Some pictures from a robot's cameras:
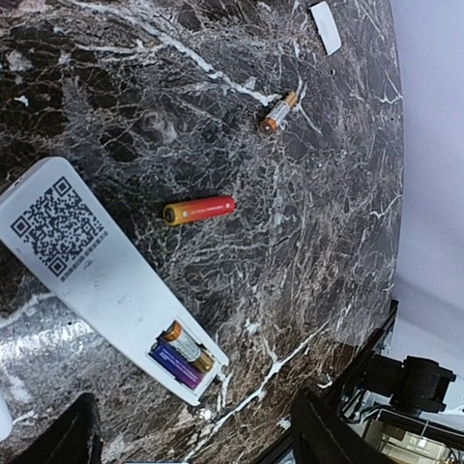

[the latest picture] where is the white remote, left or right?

Left.

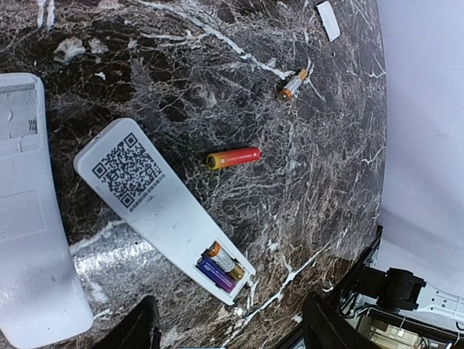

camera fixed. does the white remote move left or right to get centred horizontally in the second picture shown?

Right.

